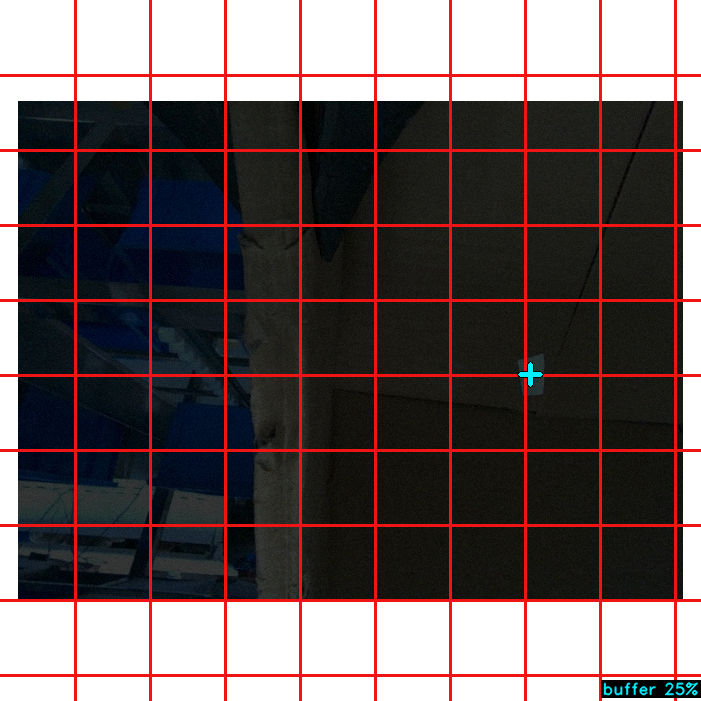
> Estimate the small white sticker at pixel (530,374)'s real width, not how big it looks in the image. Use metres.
About 0.018m
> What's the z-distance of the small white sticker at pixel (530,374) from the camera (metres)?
About 0.290m
